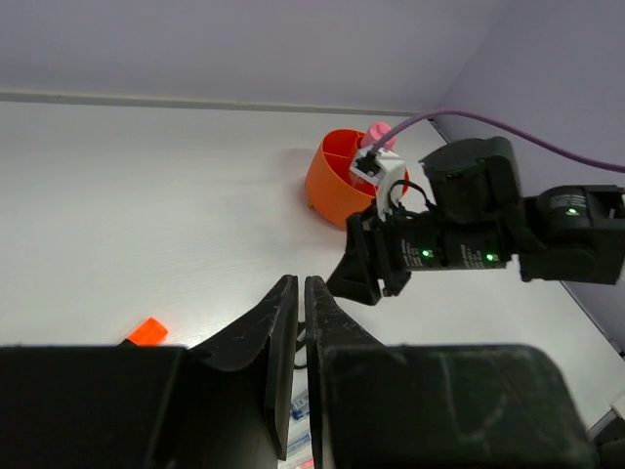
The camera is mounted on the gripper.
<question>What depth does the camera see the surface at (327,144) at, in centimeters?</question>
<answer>58.9</answer>
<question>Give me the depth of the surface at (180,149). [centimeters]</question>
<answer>57.4</answer>
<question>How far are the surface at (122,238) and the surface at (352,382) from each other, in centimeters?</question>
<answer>48.0</answer>
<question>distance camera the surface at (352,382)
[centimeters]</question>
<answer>3.2</answer>
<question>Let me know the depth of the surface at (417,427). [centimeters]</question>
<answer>3.0</answer>
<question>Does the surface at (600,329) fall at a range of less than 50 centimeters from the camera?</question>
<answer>No</answer>
